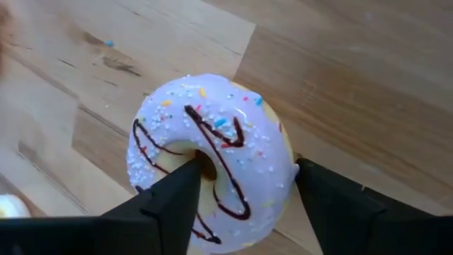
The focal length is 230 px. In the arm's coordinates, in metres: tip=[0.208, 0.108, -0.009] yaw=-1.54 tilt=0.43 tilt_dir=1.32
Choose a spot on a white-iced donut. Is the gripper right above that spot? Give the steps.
White-iced donut: at (213, 159)
Going straight down, the gripper lands at: (251, 167)
Offset right in the image ≈ -0.008 m
Offset up in the image ≈ 0.011 m
Image right, in the arm's axes = (cos(yaw), sin(yaw)) = (cos(-1.54), sin(-1.54)) = (0.031, -1.000)
Image up, in the arm's axes = (-sin(yaw), cos(yaw)) = (1.000, 0.031)
Move = offset right · image right + offset up · image up = -0.008 · (0.031, -1.000) + 0.011 · (1.000, 0.031) = (0.011, 0.008) m
Target = tip + move = (0.208, 0.108) + (0.011, 0.008) = (0.219, 0.116) m
Length of the move = √(0.011² + 0.008²) = 0.014 m
Lined up (within 0.02 m)? 0.014 < 0.02, so yes
